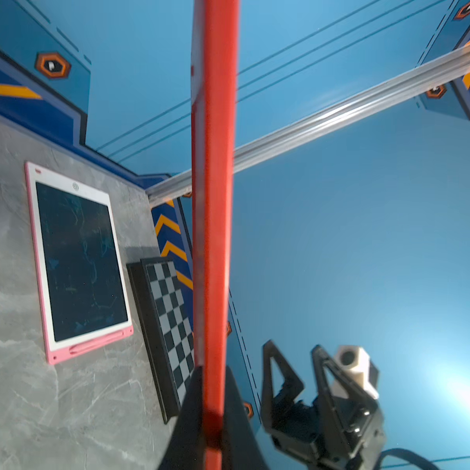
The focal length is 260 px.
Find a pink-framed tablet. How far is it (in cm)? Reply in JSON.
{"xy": [87, 319], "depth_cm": 42.5}
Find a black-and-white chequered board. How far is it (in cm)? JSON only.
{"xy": [163, 275], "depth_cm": 63.8}
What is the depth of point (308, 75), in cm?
54.4
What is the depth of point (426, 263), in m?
0.605
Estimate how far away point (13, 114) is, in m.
0.426
